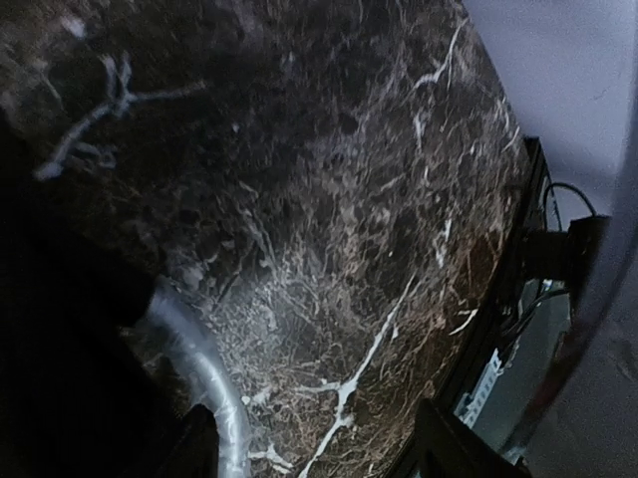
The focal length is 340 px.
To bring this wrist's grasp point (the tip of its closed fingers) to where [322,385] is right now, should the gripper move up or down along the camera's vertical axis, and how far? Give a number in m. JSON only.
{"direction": "down", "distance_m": 0.039}

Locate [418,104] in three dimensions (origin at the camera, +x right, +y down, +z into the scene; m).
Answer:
(0.089, -0.112, 0.257)

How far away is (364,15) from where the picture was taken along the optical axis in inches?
8.67

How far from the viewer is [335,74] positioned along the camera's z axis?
0.670 feet

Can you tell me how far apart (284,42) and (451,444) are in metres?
0.209

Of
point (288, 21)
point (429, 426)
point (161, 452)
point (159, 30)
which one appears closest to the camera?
point (161, 452)

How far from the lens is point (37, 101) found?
10.8cm

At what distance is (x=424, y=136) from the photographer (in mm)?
260

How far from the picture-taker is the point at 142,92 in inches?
5.39

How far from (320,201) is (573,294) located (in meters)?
0.310

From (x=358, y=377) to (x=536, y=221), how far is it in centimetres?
37.6

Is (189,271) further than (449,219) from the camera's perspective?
No

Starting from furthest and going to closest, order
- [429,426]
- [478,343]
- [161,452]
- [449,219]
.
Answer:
[478,343] → [449,219] → [429,426] → [161,452]

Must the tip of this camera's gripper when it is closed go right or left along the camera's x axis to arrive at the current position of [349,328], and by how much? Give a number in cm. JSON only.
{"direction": "right", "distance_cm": 2.3}

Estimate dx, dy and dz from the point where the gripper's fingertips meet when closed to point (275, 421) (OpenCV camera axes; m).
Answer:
(-0.023, 0.055, 0.094)

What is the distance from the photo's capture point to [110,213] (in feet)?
0.435

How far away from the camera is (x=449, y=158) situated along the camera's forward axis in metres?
0.283

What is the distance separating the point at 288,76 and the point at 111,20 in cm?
10.5

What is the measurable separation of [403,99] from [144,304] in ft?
0.756

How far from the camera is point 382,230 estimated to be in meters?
0.233

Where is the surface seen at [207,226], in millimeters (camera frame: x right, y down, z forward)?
(-50, -7, 161)

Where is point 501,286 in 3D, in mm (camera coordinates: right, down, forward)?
(218, 52, 345)

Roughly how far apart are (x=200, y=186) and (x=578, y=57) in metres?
0.492

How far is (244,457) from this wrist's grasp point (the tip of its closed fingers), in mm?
62

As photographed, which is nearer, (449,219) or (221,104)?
(221,104)

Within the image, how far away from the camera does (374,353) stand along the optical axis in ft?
0.765
